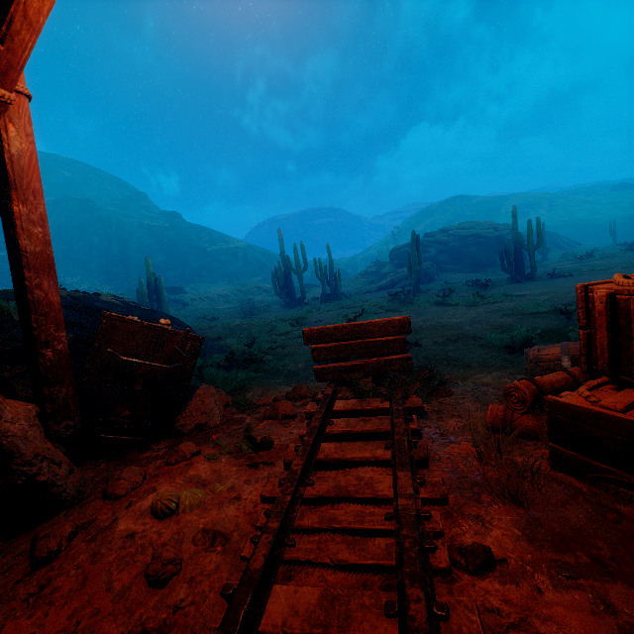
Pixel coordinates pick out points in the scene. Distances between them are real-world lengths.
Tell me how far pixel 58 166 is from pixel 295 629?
3677 inches

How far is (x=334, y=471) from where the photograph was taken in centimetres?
239

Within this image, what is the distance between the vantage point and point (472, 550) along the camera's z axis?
1.49 meters

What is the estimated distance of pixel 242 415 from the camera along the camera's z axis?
3.86m

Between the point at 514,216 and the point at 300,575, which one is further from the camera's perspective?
the point at 514,216

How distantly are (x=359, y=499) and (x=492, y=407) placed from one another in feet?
4.60

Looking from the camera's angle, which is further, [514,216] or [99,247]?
[99,247]

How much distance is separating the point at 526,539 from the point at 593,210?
90.2m

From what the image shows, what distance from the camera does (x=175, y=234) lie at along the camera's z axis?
2190 inches

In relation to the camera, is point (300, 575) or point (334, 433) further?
point (334, 433)

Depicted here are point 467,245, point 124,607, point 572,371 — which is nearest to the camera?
point 124,607

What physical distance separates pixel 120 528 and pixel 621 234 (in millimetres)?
77477

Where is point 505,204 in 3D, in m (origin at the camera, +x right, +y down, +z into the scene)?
(46.47, -27.69, 78.06)

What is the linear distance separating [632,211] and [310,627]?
89.7 metres

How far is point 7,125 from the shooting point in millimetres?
2418

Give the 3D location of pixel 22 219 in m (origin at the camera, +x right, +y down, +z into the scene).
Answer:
(-2.33, -0.77, 2.50)

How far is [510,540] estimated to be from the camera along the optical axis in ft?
5.04

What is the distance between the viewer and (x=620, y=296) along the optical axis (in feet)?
5.80

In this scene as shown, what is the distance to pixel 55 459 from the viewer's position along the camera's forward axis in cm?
223

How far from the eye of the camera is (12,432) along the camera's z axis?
2.02 meters

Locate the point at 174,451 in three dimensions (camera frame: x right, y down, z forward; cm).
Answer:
(-123, 116, 275)

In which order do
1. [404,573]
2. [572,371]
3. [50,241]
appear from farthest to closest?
[50,241] → [572,371] → [404,573]

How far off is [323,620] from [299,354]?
678 centimetres
